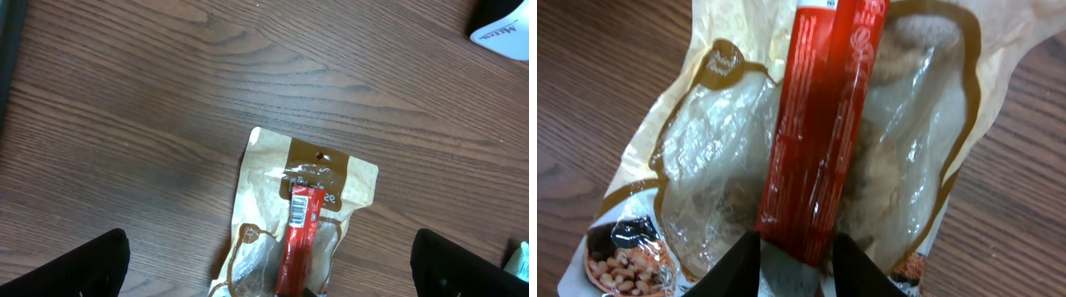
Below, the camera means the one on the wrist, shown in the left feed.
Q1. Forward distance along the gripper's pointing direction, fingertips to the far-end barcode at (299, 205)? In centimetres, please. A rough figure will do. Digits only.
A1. 14

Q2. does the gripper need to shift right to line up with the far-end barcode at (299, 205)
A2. yes

